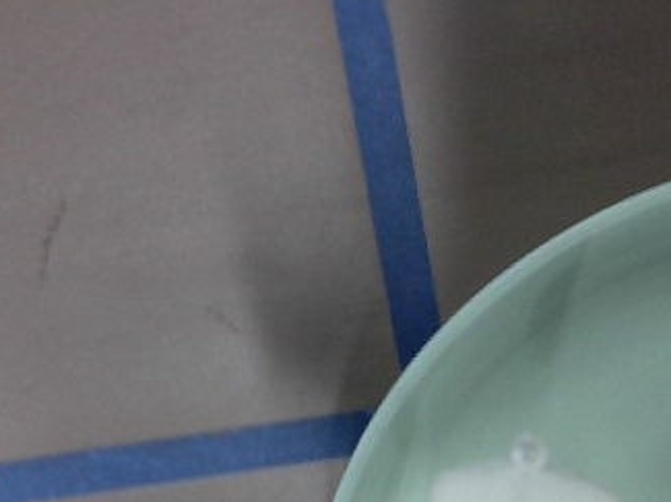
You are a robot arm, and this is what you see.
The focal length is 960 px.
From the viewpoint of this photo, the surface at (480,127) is 0.189 metres away.
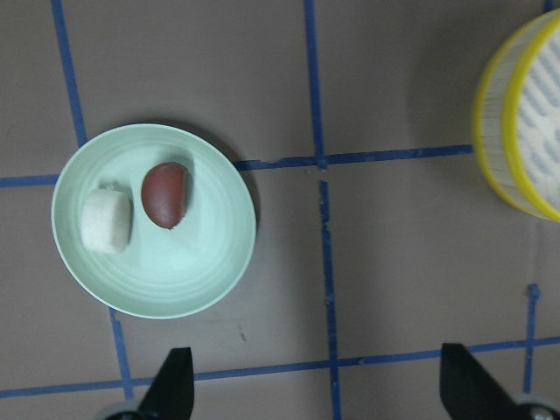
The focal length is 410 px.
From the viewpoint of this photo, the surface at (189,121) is 0.415 metres away.
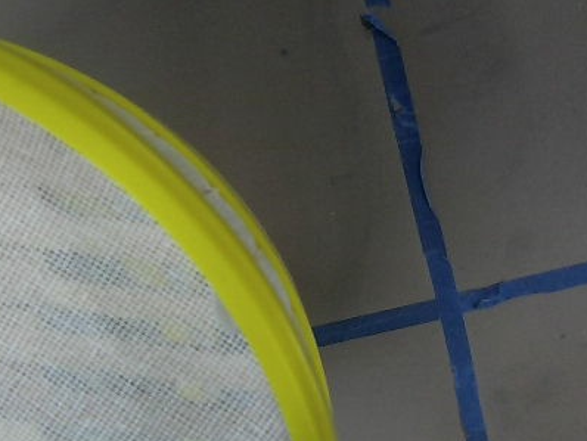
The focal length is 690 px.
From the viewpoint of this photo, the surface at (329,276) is 0.310 metres away.
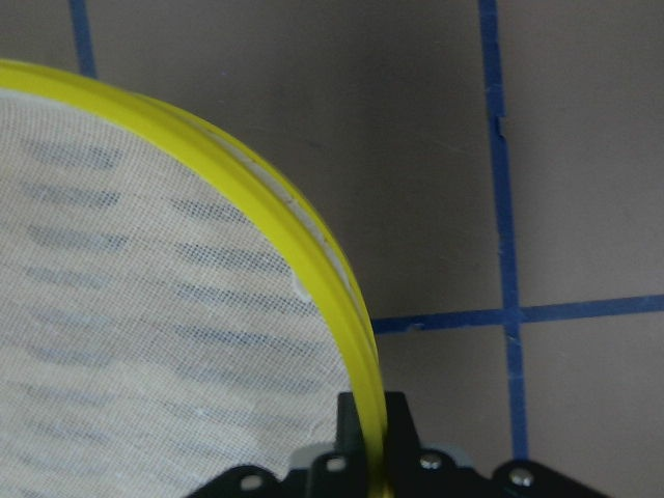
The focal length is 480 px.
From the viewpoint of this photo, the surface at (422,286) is 0.294 metres away.
